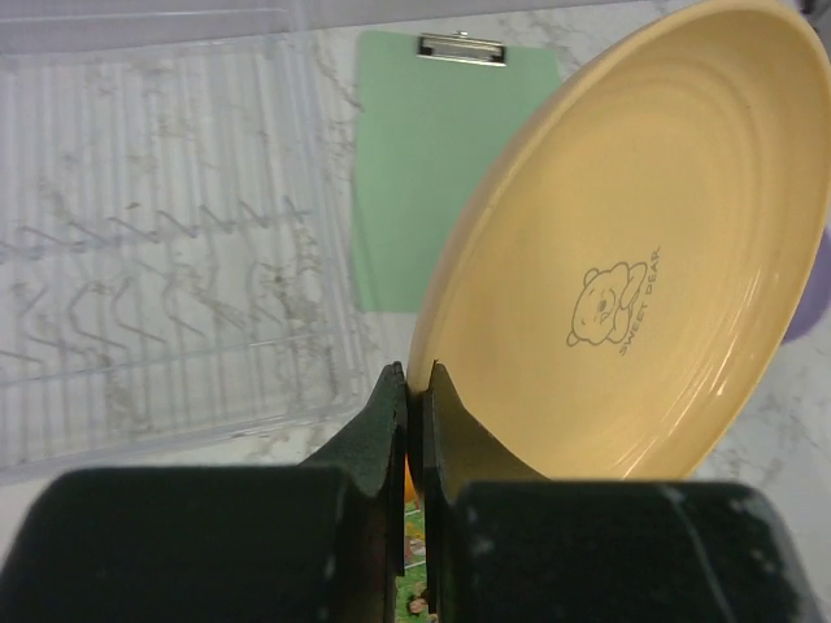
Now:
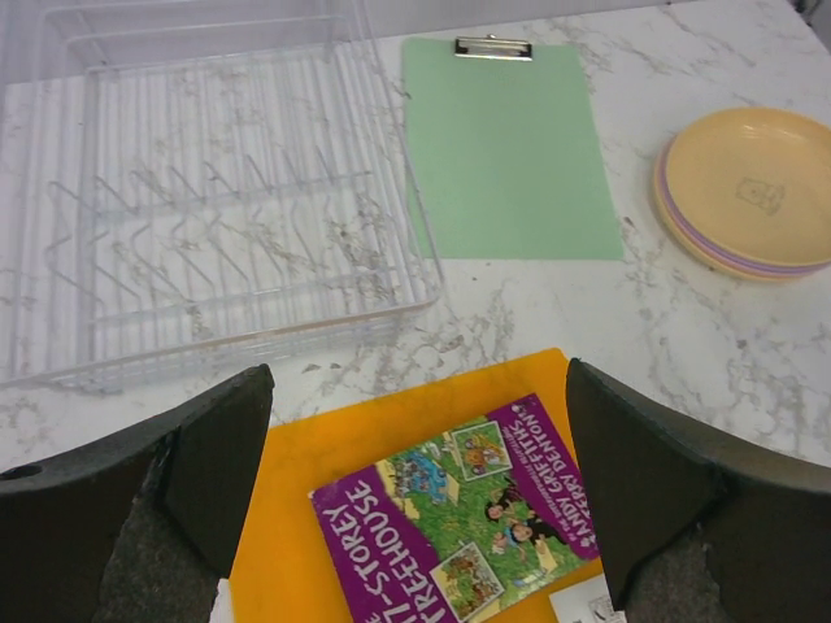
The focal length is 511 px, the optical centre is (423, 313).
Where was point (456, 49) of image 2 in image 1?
[419, 49]
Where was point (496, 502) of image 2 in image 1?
[418, 596]
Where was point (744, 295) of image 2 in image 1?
hidden
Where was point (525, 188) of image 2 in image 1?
hidden
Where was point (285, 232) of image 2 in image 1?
[212, 276]
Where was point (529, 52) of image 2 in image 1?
[502, 56]
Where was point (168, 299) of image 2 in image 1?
[78, 353]
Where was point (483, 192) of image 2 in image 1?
[436, 233]
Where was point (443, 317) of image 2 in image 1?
hidden
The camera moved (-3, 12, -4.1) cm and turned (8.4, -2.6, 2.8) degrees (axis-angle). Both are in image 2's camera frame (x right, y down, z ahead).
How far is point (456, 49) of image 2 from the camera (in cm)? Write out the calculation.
In image 1: (419, 49)
Lens distortion: small
Without the rotation = (419, 49) rotated by (-8.4, 2.6, -2.8) degrees = (431, 138)
Parallax in y = 138 - 49 = 89 px
Pixels from centre = 138 - 313 = -175 px
Depth = (focal length × move down - pixels from centre × move ahead) / parallax = (511 × 12 - (-175) × (-4.1)) / 89 = (6132 - 717.5) / 89 = 5414.5 / 89 = 60.8 cm
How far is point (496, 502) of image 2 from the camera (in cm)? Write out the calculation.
In image 1: (418, 596)
Lens distortion: small
Without the rotation = (418, 596) rotated by (-8.4, 2.6, -2.8) degrees = (459, 703)
Parallax in y = 703 - 502 = 201 px
Pixels from centre = 703 - 313 = 390 px
Depth = (focal length × move down - pixels from centre × move ahead) / parallax = (511 × 12 - 390 × (-4.1)) / 201 = (6132 - (-1599)) / 201 = 7731 / 201 = 38.5 cm
